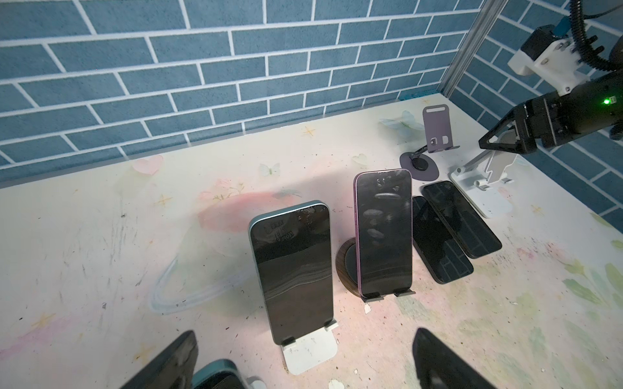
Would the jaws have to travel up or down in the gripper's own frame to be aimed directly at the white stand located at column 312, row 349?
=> down
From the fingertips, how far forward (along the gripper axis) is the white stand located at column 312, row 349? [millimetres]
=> 102
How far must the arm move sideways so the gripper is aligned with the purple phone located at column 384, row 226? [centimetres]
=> right by 9.4
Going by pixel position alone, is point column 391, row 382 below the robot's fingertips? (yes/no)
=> Yes.
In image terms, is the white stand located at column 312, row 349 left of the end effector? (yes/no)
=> No.
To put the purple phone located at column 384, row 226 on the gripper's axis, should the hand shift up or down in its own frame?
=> down
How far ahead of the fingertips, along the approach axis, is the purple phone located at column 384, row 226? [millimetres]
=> 159
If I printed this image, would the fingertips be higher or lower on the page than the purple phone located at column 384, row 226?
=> Lower.
